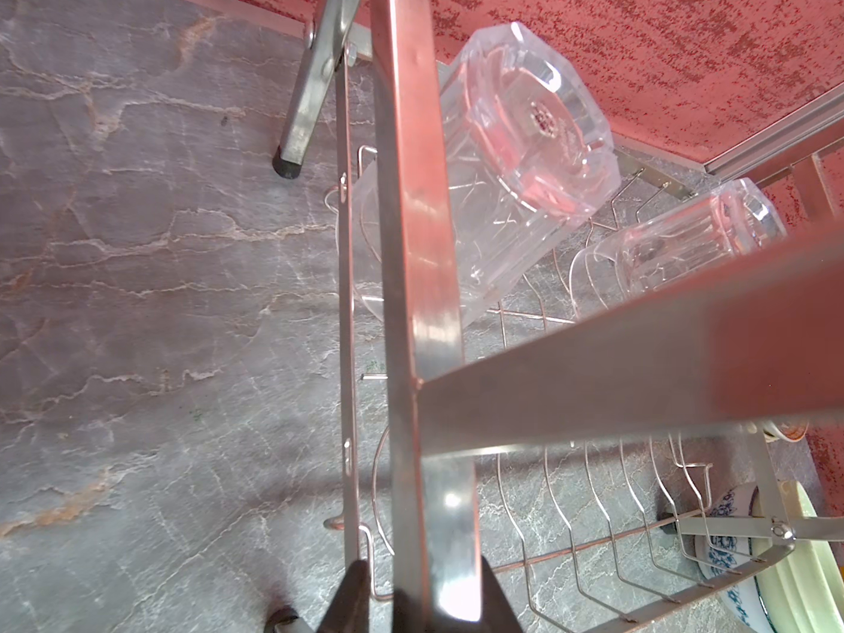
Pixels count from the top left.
### Give the depth of the blue-floral bowl at <725, 545> relative to the camera. Answer in cm. Answer in a sentence.
From the lens, the blue-floral bowl at <725, 545> is about 31.3 cm away.

### side-to-side offset of the blue-floral bowl at <725, 545> from fingertips
Answer in cm. Answer in a sentence.
Centering the tool tip on the blue-floral bowl at <725, 545> calls for a sideways translation of 24.1 cm right.

